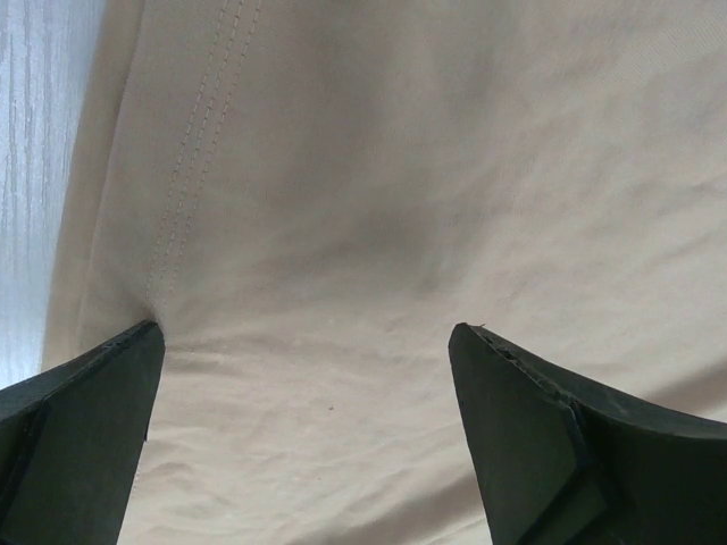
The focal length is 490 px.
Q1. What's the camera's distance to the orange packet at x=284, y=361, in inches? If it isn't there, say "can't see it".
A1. can't see it

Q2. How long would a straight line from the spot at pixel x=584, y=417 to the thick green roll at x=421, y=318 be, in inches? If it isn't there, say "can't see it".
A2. can't see it

